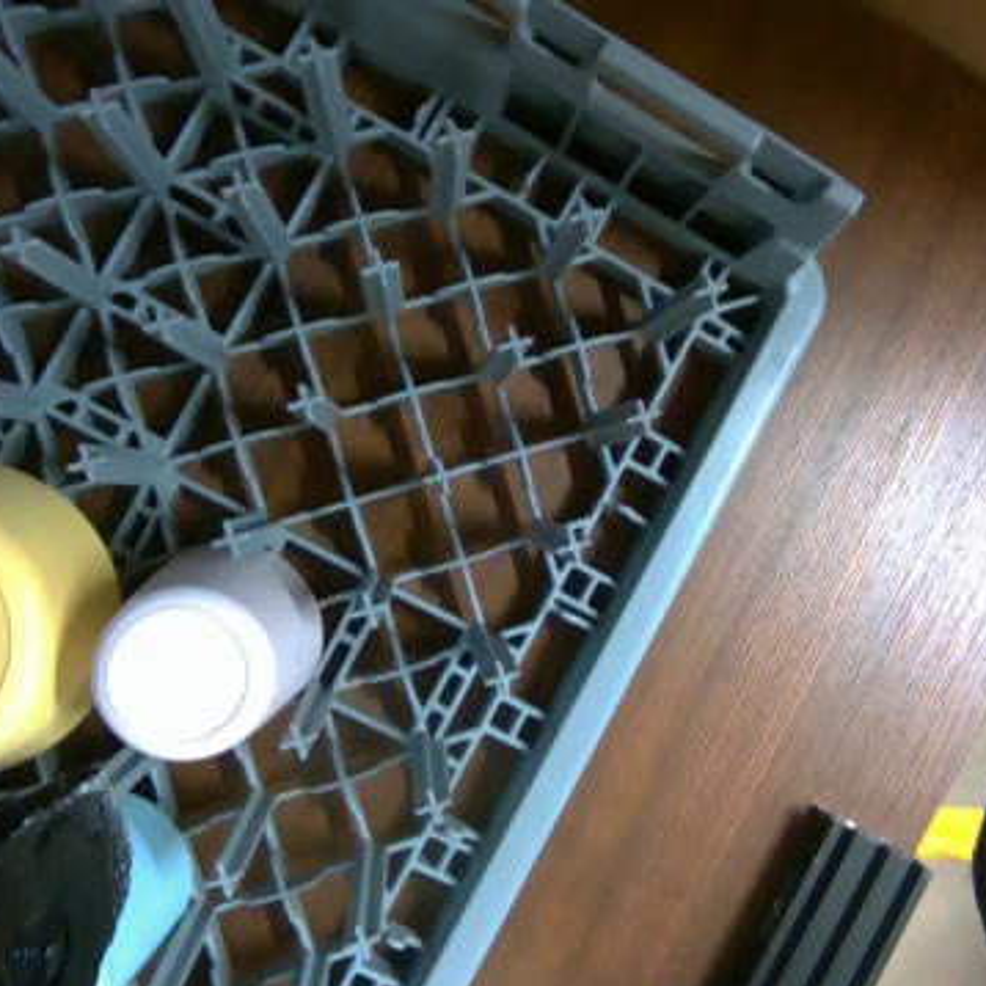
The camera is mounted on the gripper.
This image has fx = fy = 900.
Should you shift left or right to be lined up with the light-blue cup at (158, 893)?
Left
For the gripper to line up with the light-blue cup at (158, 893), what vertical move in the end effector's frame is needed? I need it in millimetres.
Down: 204 mm
